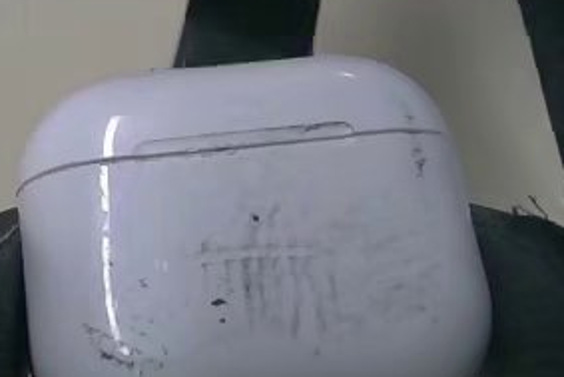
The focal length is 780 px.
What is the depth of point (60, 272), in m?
0.08
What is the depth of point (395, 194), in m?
0.08
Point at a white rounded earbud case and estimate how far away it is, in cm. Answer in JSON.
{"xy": [254, 264], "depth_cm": 8.2}
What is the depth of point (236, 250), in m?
0.08
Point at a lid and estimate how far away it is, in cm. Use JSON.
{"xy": [315, 98], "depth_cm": 8.9}
